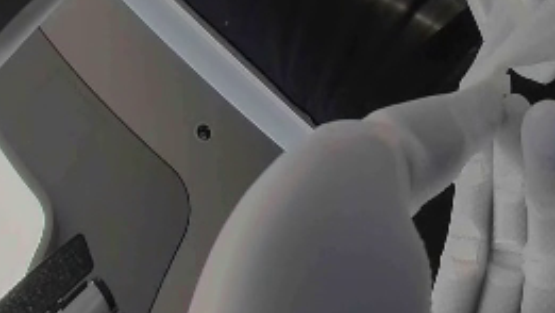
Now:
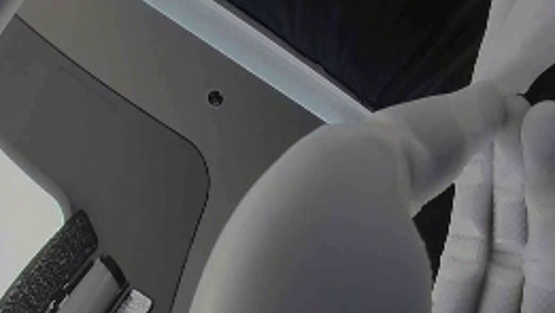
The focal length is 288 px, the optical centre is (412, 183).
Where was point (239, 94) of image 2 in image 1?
[227, 132]
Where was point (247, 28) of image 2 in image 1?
[241, 69]
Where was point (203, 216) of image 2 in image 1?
[181, 246]
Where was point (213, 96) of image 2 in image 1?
[202, 130]
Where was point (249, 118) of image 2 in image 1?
[235, 157]
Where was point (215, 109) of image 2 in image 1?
[202, 143]
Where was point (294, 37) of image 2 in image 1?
[285, 84]
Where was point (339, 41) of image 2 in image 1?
[327, 95]
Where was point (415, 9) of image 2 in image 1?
[402, 74]
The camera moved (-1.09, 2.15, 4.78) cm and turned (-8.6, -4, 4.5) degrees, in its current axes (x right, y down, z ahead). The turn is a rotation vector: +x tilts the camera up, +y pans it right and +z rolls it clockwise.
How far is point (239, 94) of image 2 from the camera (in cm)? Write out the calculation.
In image 1: (227, 132)
Lens distortion: too large to triangulate
Depth ≈ 118.8 cm
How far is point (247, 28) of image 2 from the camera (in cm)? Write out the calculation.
In image 1: (241, 69)
Lens distortion: too large to triangulate
Depth ≈ 126.5 cm
